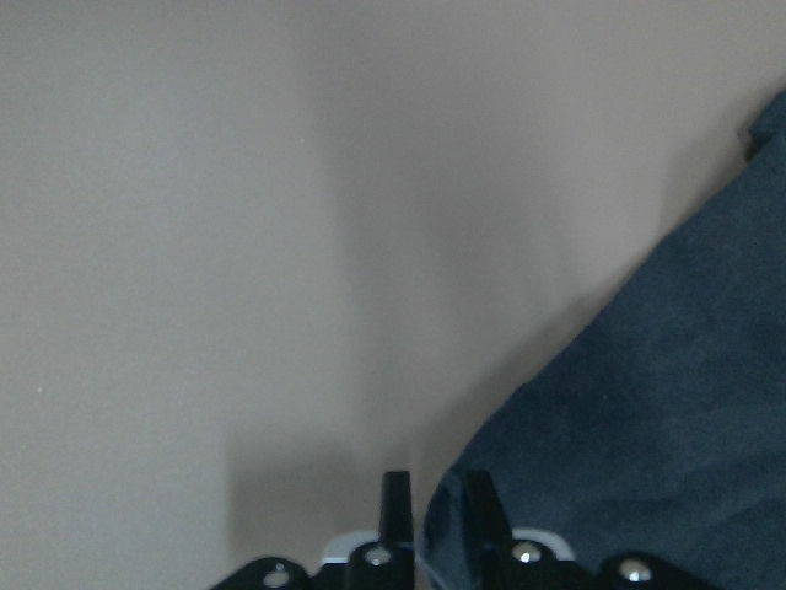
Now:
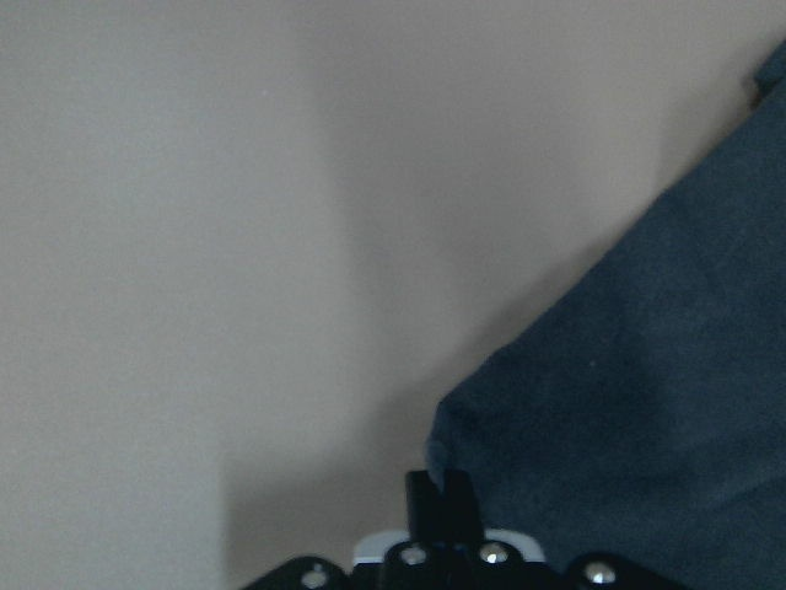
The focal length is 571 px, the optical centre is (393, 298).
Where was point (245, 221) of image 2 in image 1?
[283, 272]
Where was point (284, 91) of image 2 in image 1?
[318, 149]
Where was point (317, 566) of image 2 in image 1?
on the gripper
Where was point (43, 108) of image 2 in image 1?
[96, 163]
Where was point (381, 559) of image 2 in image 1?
on the gripper
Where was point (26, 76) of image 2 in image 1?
[79, 132]
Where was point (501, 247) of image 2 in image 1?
[515, 297]
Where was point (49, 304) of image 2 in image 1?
[106, 348]
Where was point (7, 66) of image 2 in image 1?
[62, 122]
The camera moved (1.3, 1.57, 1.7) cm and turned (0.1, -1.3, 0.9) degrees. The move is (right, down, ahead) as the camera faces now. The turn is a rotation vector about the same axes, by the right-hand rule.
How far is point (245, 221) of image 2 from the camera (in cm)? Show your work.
Same point in image 1: (283, 272)
Lens distortion: small
With the camera's turn undone = (283, 272) rotated by (-0.1, 1.3, -0.9) degrees = (296, 275)
Parallax in y = 275 - 221 = 54 px
Pixels from centre = 275 - 298 = -23 px
Depth = (focal length * move down - pixels from centre * move ahead) / parallax = (571 * 1.57 - (-23) * 1.7) / 54 = (896.47 - (-39.1)) / 54 = 935.57 / 54 = 17.3 cm
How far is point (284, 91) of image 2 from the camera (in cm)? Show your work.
Same point in image 1: (318, 149)
Lens distortion: small
With the camera's turn undone = (318, 149) rotated by (-0.1, 1.3, -0.9) degrees = (329, 152)
Parallax in y = 152 - 91 = 61 px
Pixels from centre = 152 - 298 = -146 px
Depth = (focal length * move down - pixels from centre * move ahead) / parallax = (571 * 1.57 - (-146) * 1.7) / 61 = (896.47 - (-248.2)) / 61 = 1144.67 / 61 = 18.8 cm
